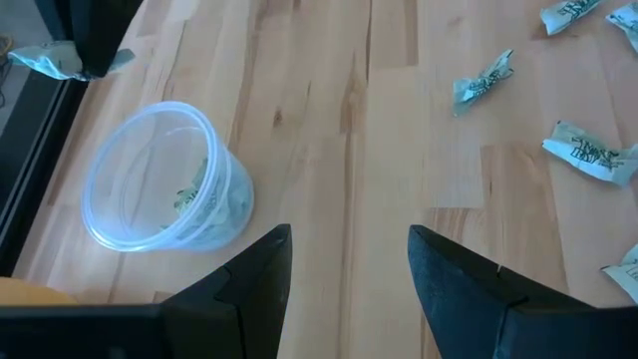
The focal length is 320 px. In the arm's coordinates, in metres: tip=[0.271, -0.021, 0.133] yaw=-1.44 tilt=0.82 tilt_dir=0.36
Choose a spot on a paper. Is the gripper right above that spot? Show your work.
Paper: pixel (608, 164)
Where the gripper would land: (381, 289)
Gap right in the picture ~ 0.151 m
Gap up in the picture ~ 0.069 m
Picture right, in the arm's axes = (cos(yaw), sin(yaw)) = (cos(-1.44), sin(-1.44)) = (0.130, -0.991)
Picture up, in the arm's axes = (-sin(yaw), cos(yaw)) = (0.991, 0.130)
Move = gap right * picture right + gap up * picture up = 0.151 * (0.130, -0.991) + 0.069 * (0.991, 0.130) = (0.088, -0.141) m
Target = tip + move = (0.271, -0.021) + (0.088, -0.141) = (0.359, -0.162) m
Distance to move = sqrt(0.088**2 + (-0.141)**2) = 0.166 m
Lined up (within 0.02 m)? 0.166 >= 0.02, so no
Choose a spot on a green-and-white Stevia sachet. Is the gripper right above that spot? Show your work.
Green-and-white Stevia sachet: pixel (565, 19)
Where the gripper would land: (381, 289)
Gap right in the picture ~ 0.158 m
Gap up in the picture ~ 0.190 m
Picture right, in the arm's axes = (cos(yaw), sin(yaw)) = (cos(-1.44), sin(-1.44)) = (0.130, -0.991)
Picture up, in the arm's axes = (-sin(yaw), cos(yaw)) = (0.991, 0.130)
Move = gap right * picture right + gap up * picture up = 0.158 * (0.130, -0.991) + 0.190 * (0.991, 0.130) = (0.209, -0.132) m
Target = tip + move = (0.271, -0.021) + (0.209, -0.132) = (0.480, -0.153) m
Distance to move = sqrt(0.209**2 + (-0.132)**2) = 0.247 m
Lined up (within 0.02 m)? 0.247 >= 0.02, so no
